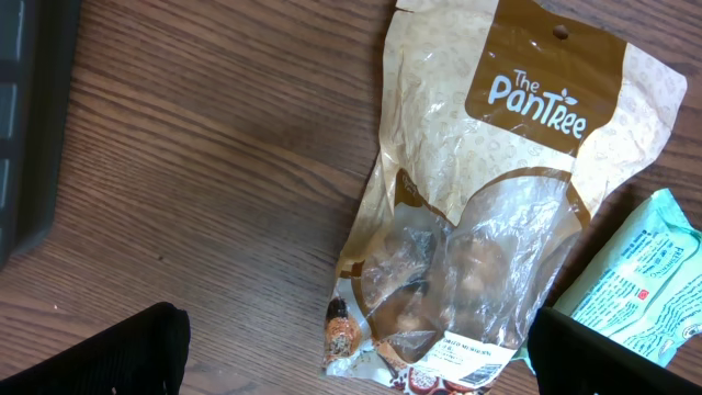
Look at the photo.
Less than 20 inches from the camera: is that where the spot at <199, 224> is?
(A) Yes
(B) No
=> A
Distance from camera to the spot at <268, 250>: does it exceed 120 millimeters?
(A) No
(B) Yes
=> B
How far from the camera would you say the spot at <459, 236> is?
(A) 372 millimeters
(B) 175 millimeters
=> B
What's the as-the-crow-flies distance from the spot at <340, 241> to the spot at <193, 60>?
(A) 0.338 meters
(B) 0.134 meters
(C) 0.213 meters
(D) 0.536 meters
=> B
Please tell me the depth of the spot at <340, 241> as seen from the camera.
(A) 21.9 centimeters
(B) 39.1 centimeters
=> A
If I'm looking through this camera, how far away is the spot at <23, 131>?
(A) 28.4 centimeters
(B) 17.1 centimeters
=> B
